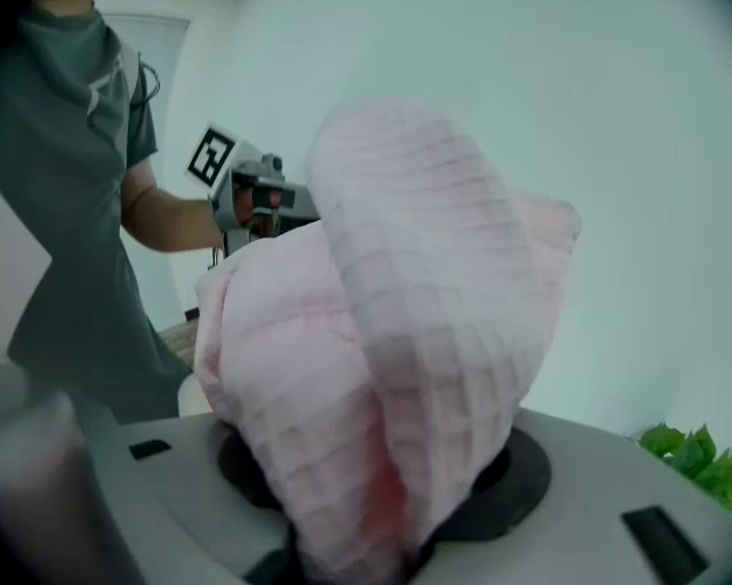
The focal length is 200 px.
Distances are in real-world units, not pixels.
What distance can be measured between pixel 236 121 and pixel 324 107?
63.1 centimetres

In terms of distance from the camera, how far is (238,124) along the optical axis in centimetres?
65.4

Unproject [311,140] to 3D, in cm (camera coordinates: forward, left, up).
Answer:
(43.1, 14.5, 38.2)

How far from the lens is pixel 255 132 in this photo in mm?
594

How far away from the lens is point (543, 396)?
0.901 ft

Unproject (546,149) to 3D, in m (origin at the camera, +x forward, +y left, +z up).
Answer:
(0.182, -0.251, 0.203)

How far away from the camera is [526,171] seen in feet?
0.69

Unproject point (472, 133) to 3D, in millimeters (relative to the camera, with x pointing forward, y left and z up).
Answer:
(237, -162, 248)

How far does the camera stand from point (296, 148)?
47.5cm

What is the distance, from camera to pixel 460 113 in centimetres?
23.4

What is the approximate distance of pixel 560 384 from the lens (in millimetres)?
252

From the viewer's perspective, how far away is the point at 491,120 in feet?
0.70

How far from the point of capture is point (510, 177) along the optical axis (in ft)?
0.75

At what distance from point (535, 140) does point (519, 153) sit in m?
0.03
